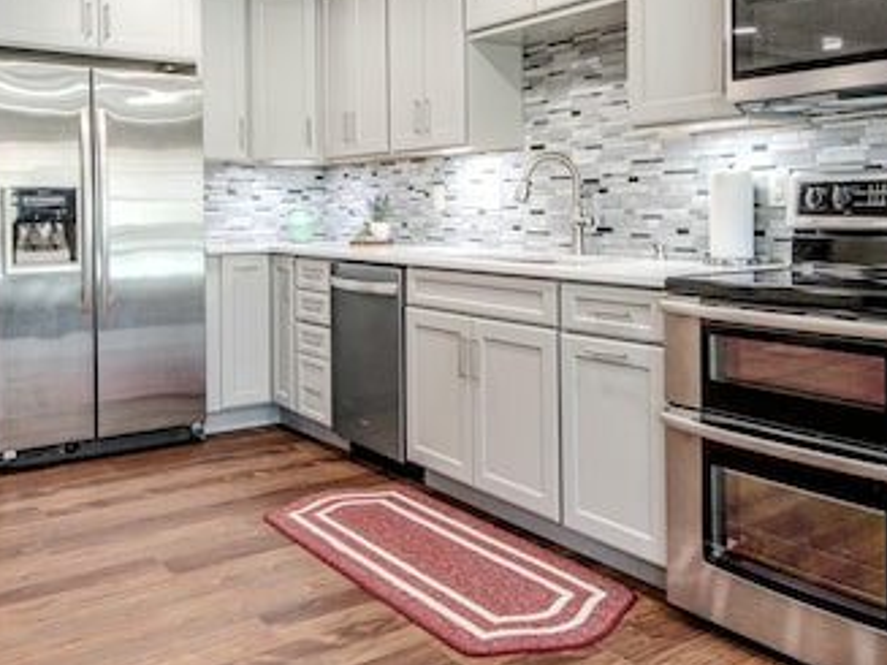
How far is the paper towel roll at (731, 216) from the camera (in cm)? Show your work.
Opposite edges: (731, 169), (731, 263)
Physical size ≈ 30.3 cm
Apparent size = 263 - 169 = 94 px
Focal length ≈ 950 px
Distance = focal length × physical size / apparent size = 950 × 30.3 / 94 = 306.2 cm
